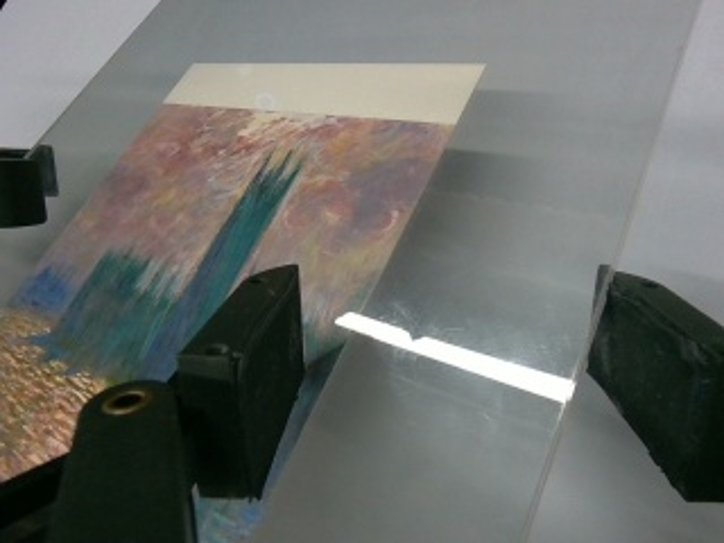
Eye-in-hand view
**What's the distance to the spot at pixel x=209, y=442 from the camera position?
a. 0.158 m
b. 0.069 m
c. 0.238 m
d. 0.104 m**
b.

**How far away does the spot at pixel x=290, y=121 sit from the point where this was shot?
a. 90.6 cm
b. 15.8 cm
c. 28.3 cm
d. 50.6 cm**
b.

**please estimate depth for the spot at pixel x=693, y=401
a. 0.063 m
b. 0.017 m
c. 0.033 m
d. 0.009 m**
a.

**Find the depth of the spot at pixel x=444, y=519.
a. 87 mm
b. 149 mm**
a.

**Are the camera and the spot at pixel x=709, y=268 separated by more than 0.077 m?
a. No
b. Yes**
b.

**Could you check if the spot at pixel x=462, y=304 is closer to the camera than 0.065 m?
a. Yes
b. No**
b.

